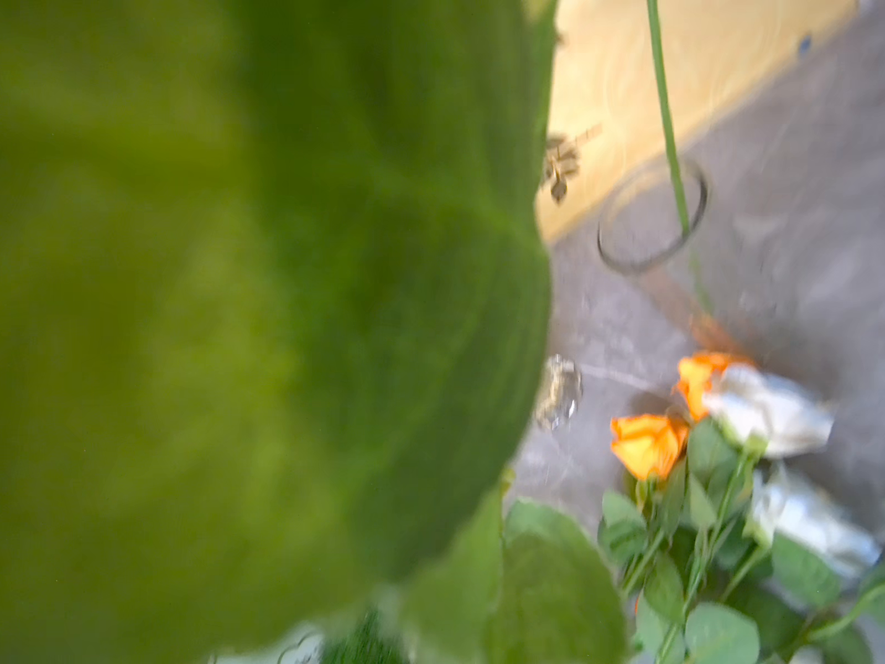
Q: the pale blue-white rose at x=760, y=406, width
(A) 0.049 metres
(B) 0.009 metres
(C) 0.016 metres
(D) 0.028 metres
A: (A) 0.049 metres
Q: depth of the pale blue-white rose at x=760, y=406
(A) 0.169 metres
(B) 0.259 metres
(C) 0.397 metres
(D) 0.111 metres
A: (B) 0.259 metres
